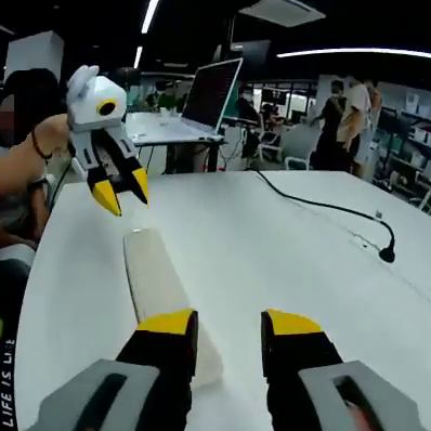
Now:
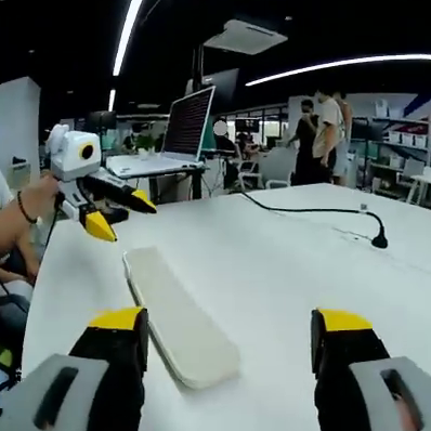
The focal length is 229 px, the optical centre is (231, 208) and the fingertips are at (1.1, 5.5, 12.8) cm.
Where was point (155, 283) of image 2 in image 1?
[151, 269]
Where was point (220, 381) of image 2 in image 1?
[201, 387]
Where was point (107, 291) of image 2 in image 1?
[105, 273]
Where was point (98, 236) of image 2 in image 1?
[103, 206]
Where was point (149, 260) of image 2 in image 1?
[149, 243]
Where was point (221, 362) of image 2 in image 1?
[203, 366]
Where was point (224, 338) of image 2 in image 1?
[208, 340]
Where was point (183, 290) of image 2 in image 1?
[177, 281]
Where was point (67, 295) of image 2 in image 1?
[66, 271]
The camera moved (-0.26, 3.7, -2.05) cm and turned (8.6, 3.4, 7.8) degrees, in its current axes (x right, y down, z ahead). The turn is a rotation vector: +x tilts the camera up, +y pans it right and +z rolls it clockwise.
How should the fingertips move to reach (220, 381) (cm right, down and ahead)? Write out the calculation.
In image 1: (201, 387)
Lens distortion: too large to triangulate
Estimated depth ≈ 15.2 cm
Right of the camera ≈ -0.9 cm
Down from the camera ≈ 14.5 cm
Offset = (right, down, depth) - fingertips = (-0.9, 14.5, 15.2) - (1.1, 5.5, 12.8) = (-2.0, 9.0, 2.4) cm
Between the fingers? no
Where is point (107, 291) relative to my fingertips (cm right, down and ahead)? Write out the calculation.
In image 1: (105, 273)
Lens distortion: large, but it has little effect on this depth
Without the rotation = (105, 273) rotated by (-8.6, -3.4, -7.8) degrees = (91, 335)
Disparity in y = 335 - 291 = 44 px
Pixels from centre = 335 - 208 = 127 px
Depth = (focal length × move down - pixels from centre × move ahead) / disparity = (229 × 3.7 - 127 × (-2.05)) / 44 = (847.3 - (-260.35)) / 44 = 1107.65 / 44 = 25.2 cm
Right of the camera ≈ -16.0 cm
Down from the camera ≈ 10.8 cm
Offset = (right, down, depth) - fingertips = (-16.0, 10.8, 25.2) - (1.1, 5.5, 12.8) = (-17.1, 5.3, 12.4) cm
Between the fingers? no
